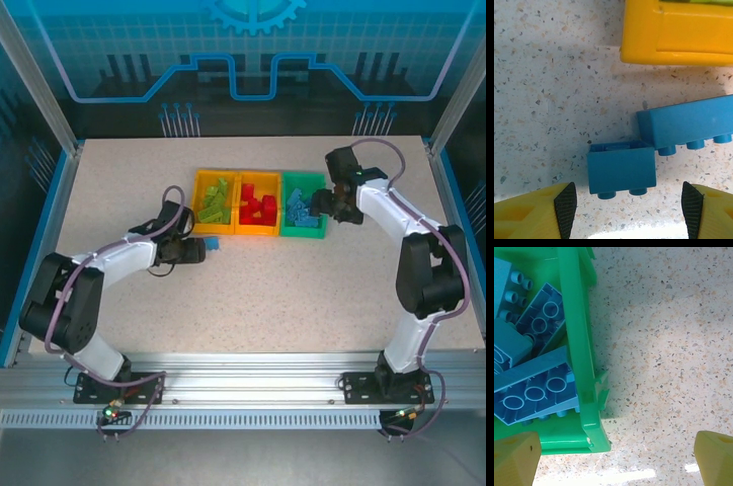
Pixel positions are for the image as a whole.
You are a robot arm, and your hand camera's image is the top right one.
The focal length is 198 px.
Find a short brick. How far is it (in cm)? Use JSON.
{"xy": [621, 169], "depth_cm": 9.1}
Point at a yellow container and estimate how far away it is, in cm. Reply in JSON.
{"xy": [708, 35], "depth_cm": 8.7}
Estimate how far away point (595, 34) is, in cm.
12.0
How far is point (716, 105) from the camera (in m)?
0.098
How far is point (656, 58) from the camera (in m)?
0.091
